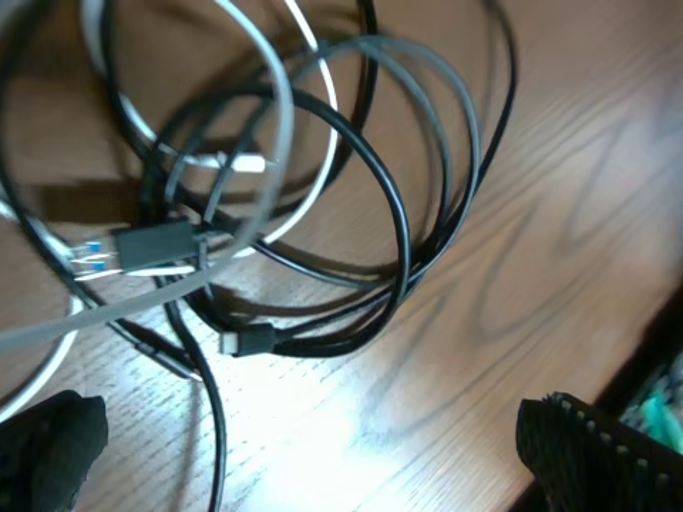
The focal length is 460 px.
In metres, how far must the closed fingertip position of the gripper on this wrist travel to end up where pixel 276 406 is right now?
0.131

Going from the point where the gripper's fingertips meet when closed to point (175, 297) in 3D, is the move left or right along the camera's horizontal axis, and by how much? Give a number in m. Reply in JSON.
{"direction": "left", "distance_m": 0.059}

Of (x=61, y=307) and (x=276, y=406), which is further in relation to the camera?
(x=276, y=406)

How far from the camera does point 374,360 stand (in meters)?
0.247

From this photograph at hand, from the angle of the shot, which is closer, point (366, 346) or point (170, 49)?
point (170, 49)

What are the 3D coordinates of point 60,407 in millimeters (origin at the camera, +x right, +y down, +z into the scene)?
(-53, 28, 83)

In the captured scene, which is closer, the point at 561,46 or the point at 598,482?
the point at 598,482

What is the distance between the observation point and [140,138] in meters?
0.162

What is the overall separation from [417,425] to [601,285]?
0.633ft

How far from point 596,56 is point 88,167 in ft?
1.026

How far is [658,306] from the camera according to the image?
425 mm

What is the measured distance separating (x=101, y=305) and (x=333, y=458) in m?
0.145

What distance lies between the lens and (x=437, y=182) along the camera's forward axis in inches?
9.83

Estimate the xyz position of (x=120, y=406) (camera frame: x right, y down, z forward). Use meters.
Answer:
(-0.087, 0.059, 0.176)

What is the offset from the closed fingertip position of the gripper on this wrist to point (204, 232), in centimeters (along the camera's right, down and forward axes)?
(-4.3, -4.2, 7.0)

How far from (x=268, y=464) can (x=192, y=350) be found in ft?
0.252

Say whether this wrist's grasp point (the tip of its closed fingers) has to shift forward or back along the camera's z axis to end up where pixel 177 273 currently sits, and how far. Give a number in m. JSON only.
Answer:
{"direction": "forward", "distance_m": 0.082}

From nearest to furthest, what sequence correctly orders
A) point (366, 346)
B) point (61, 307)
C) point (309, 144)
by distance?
point (61, 307) → point (309, 144) → point (366, 346)

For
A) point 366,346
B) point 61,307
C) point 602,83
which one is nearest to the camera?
point 61,307

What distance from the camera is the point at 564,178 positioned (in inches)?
12.32

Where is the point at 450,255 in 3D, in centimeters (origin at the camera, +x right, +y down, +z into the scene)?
(6.1, 0.0, 26.5)

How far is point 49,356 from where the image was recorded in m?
0.159

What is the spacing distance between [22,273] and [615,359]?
1.395 ft

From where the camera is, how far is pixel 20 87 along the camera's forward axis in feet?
0.463

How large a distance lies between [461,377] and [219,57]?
0.739 feet

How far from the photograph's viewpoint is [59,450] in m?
0.082

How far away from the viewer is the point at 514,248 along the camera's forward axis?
0.971ft
